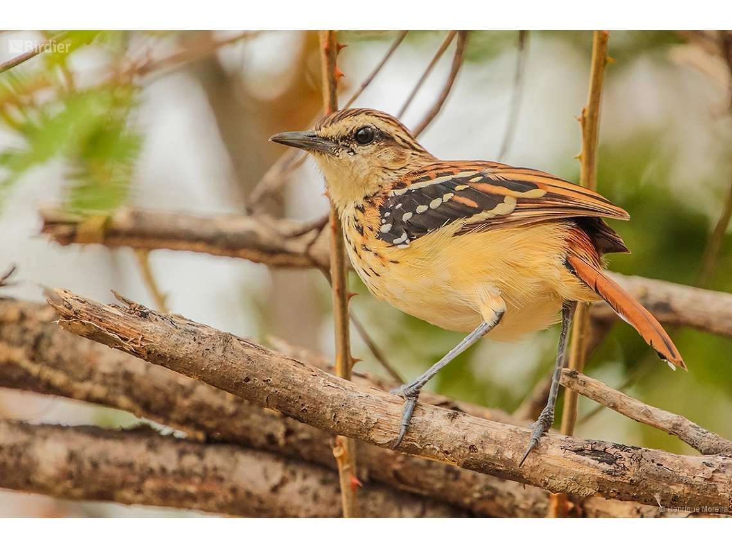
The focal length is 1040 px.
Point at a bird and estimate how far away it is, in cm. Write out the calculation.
Location: (469, 243)
Edges: (275, 135), (685, 366)
Apparent size = √((685 − 275)² + (366 − 135)²) = 471 px
Real size ≈ 14.3 cm
Depth = focal length × real size ÷ apparent size = 1040 × 14.3 ÷ 471 = 31.6 cm
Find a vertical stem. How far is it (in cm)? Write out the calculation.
Location: (585, 181)
Edges: (564, 514), (600, 31)
Apparent size = √((600 − 564)² + (514 − 31)²) = 484 px
Real size ≈ 15.9 cm
Depth = focal length × real size ÷ apparent size = 1040 × 15.9 ÷ 484 = 34.2 cm
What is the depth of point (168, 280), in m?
0.401
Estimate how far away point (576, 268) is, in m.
0.306
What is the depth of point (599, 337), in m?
0.393
